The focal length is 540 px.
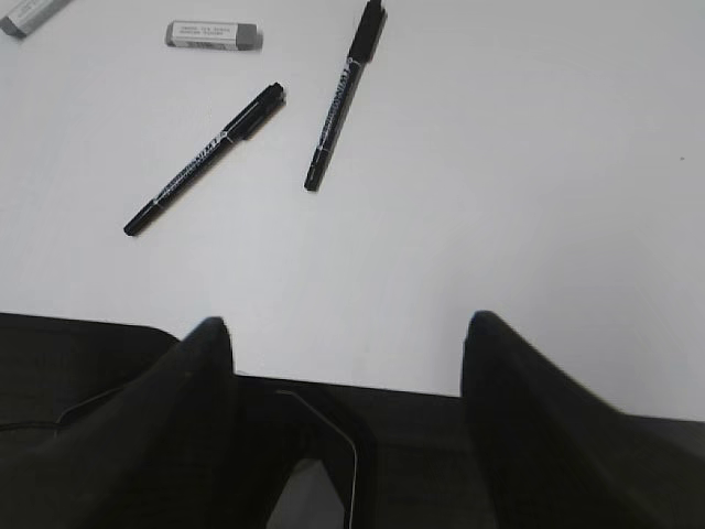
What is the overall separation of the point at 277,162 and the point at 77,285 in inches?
5.94

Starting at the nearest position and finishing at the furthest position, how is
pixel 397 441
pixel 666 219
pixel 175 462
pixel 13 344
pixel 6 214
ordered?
1. pixel 175 462
2. pixel 666 219
3. pixel 6 214
4. pixel 397 441
5. pixel 13 344

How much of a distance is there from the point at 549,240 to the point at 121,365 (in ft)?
2.85

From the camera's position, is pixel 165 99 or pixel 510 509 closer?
pixel 510 509

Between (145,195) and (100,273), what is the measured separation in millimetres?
58

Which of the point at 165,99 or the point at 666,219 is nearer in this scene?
the point at 666,219

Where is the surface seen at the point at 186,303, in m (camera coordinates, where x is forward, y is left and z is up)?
(0.344, 0.107, -0.038)

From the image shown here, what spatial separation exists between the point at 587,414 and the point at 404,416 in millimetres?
905

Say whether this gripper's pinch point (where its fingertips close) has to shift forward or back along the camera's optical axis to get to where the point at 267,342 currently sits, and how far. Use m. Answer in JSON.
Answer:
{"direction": "forward", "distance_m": 0.216}

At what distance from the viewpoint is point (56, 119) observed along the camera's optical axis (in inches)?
14.59

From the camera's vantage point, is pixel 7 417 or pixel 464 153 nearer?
pixel 464 153

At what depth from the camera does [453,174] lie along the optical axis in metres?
0.34

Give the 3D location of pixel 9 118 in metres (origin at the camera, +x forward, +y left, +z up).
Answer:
(0.373, 0.236, 0.086)

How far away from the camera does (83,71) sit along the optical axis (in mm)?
375

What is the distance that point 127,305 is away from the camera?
0.35 metres

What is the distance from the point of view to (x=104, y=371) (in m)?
0.99

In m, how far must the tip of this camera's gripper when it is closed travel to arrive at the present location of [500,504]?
0.04

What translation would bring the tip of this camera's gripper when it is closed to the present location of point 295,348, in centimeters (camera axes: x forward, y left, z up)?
(21.4, 3.5, -3.9)

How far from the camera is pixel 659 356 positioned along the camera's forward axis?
31.9 cm

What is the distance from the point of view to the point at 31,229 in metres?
0.36

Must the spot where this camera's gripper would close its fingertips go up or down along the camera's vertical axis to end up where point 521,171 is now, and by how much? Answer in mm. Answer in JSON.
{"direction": "up", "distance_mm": 71}

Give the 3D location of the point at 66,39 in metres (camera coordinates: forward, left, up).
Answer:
(0.381, 0.201, 0.143)

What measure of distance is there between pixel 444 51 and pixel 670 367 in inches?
9.41

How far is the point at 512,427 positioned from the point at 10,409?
1.16 metres

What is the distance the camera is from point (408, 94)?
35.6cm

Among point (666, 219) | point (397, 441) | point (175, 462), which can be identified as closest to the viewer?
point (175, 462)

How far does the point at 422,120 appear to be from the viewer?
35.2 cm
